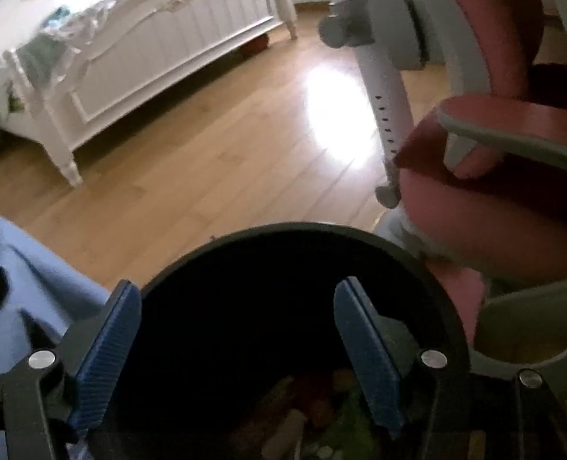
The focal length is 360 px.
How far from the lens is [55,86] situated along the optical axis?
1.20m

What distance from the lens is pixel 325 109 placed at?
147.6 centimetres

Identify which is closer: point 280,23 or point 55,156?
point 55,156

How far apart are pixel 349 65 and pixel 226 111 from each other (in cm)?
72.9

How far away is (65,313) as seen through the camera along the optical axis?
258 mm

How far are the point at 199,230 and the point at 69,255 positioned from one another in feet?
1.63

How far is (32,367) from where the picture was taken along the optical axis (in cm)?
6.4

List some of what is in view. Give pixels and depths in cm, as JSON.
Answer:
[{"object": "black trash bin", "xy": [289, 255], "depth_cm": 34.0}, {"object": "wooden floor", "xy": [208, 173], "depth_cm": 129.9}, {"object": "pink chair", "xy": [523, 184], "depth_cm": 30.7}]

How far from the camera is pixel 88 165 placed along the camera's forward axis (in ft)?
5.24

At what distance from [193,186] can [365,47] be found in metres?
0.90

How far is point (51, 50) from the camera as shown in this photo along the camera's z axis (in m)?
1.14

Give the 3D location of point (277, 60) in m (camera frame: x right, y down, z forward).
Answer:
(-0.019, -1.056, 2.095)

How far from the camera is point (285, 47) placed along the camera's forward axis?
228.6 cm

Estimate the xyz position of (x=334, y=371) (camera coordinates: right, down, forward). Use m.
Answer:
(0.071, 0.185, 0.448)

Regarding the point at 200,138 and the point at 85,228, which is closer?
the point at 85,228

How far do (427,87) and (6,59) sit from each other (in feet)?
5.96

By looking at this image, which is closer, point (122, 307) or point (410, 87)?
point (122, 307)

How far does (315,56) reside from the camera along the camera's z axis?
2.02m
